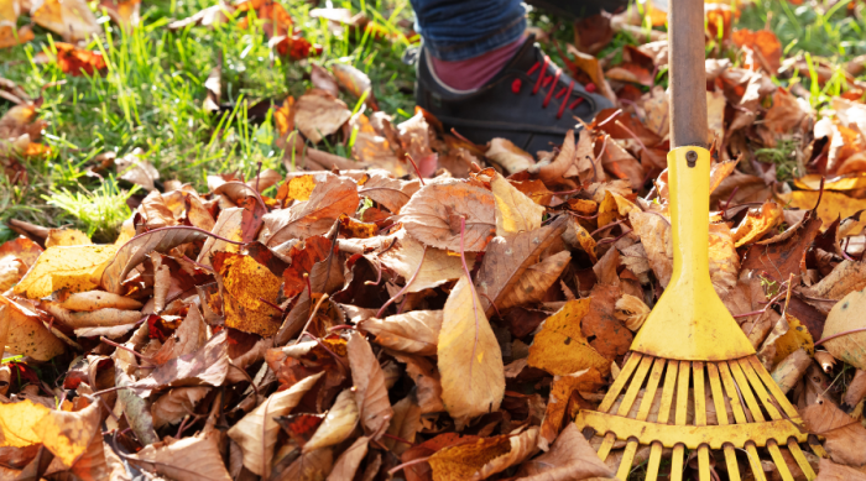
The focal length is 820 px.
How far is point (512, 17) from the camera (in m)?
1.074
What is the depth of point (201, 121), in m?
1.099
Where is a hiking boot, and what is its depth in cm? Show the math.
Position in the image: (511, 100)
Opposite edges: (417, 98), (613, 105)
Span in pixels = √((613 − 417)² + (105 − 98)²) = 196 px
True span ≈ 26.3 cm
Depth = focal length × true span / span in pixels = 820 × 26.3 / 196 = 110.0 cm
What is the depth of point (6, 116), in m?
1.059
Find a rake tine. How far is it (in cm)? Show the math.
Position in the image: (613, 400)
Opposite edges: (599, 458), (632, 353)
Span in pixels = √((632 − 599)² + (458 − 353)²) = 110 px
True span ≈ 8.9 cm
Depth = focal length × true span / span in pixels = 820 × 8.9 / 110 = 66.3 cm
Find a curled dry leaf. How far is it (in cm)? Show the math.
Position in the image: (469, 357)
Opposite edges: (462, 277), (474, 416)
Span in pixels = √((474 − 462)² + (416 − 277)²) = 140 px
True span ≈ 10.6 cm
Depth = focal length × true span / span in pixels = 820 × 10.6 / 140 = 62.1 cm
